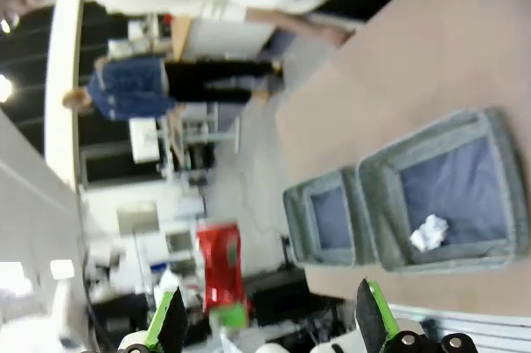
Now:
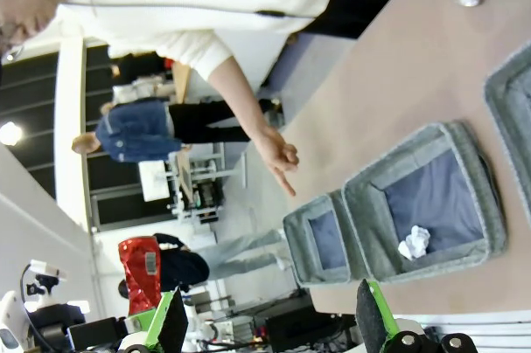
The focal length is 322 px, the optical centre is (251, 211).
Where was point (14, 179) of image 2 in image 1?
[2, 135]
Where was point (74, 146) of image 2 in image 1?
[65, 101]
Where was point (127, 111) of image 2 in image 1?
[121, 67]
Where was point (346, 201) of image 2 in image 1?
[360, 180]
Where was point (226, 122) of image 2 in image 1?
[222, 84]
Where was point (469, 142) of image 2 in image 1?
[505, 134]
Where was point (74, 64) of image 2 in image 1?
[70, 18]
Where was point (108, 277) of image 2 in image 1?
[93, 238]
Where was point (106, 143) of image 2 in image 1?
[97, 99]
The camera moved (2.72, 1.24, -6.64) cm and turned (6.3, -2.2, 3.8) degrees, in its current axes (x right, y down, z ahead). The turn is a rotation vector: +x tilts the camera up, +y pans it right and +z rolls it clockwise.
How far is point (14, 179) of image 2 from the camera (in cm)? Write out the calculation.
Match in image 1: (2, 135)
Lens distortion: too large to triangulate
Depth by eye ≈ 254.1 cm
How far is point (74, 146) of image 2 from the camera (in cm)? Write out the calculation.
Match in image 1: (65, 101)
Lens distortion: too large to triangulate
Depth by eye ≈ 242.3 cm
